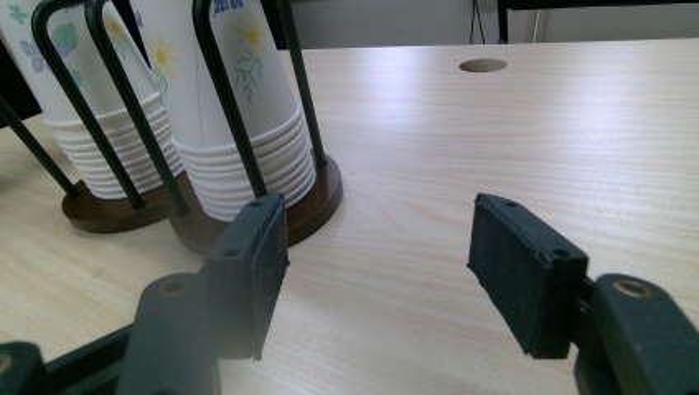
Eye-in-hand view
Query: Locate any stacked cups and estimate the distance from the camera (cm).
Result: x=262, y=109, 17.3 centimeters
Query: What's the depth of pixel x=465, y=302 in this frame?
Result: 15.1 centimeters
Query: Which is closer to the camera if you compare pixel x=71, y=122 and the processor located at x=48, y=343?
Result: no processor in this image
